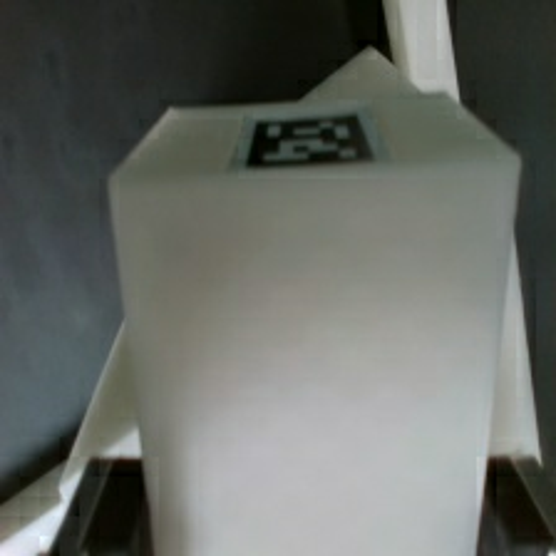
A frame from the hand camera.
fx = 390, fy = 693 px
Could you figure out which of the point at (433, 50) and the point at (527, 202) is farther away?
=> the point at (527, 202)
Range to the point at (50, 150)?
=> ~21.8 centimeters
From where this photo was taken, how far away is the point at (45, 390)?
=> ~25.2 centimeters
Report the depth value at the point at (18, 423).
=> ~25.7 centimeters
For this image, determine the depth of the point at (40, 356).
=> ~24.7 centimeters
